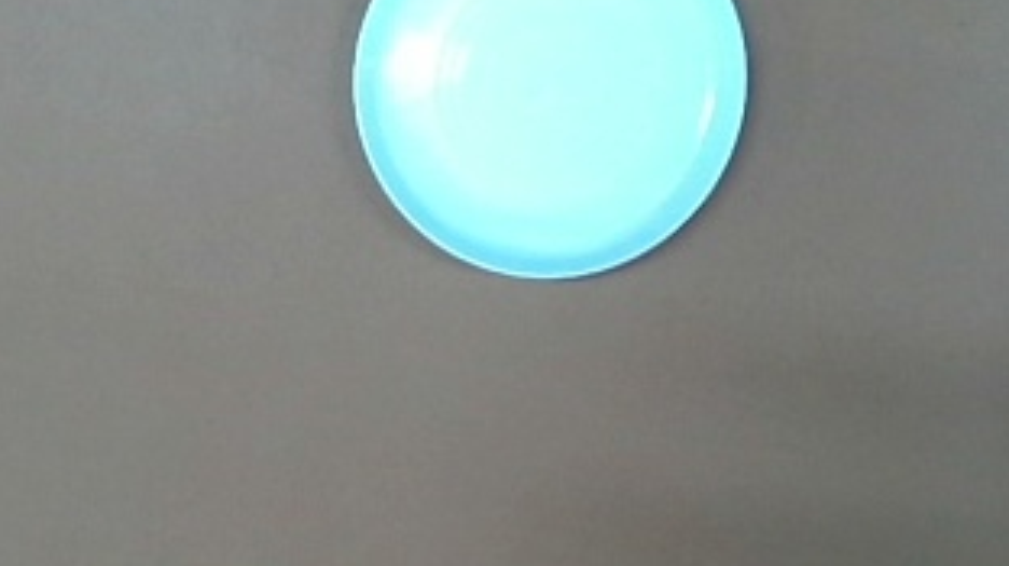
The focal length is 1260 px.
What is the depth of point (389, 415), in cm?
64.2
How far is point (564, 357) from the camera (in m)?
0.63
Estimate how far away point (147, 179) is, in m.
0.64
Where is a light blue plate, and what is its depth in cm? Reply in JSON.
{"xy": [554, 76], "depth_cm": 60.6}
